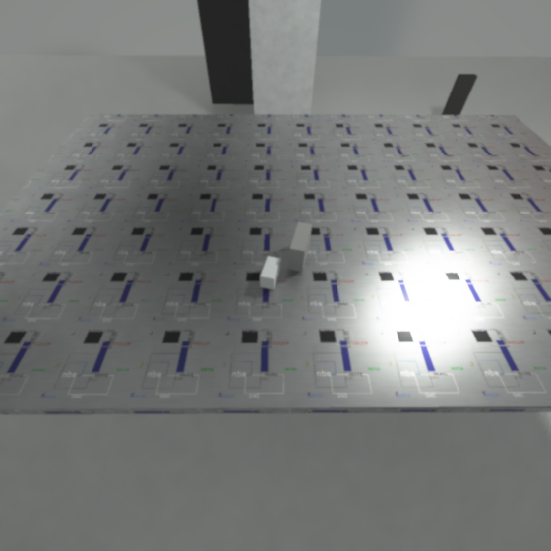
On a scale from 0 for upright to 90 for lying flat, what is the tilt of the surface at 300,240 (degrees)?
89
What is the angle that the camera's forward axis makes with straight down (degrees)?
40
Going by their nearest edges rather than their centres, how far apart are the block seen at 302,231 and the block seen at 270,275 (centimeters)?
2.0
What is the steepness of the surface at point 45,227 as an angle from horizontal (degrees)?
0
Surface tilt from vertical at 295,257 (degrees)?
0
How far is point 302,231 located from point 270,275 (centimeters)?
13.6
